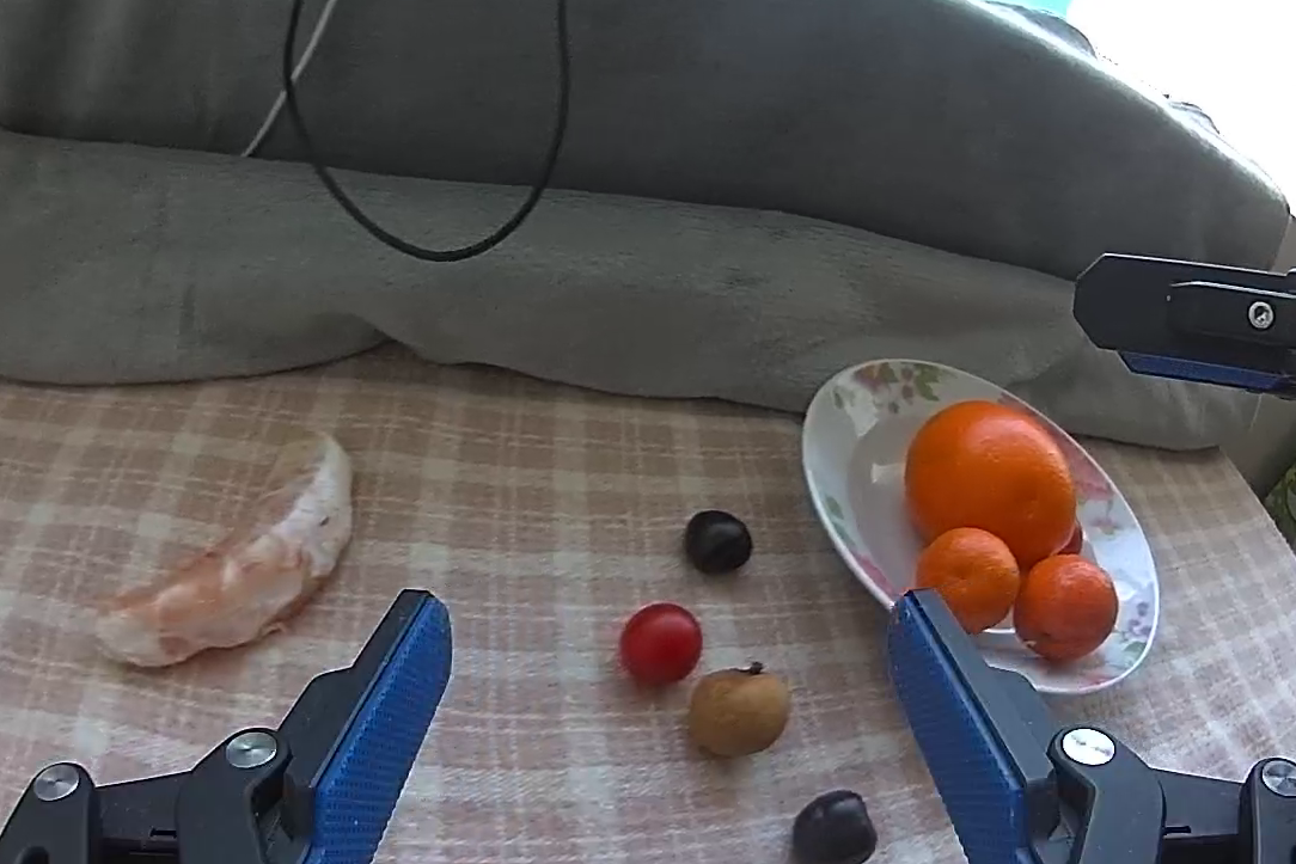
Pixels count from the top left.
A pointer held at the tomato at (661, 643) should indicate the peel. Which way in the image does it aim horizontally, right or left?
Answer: Left.
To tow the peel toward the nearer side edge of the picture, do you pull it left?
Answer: Yes.
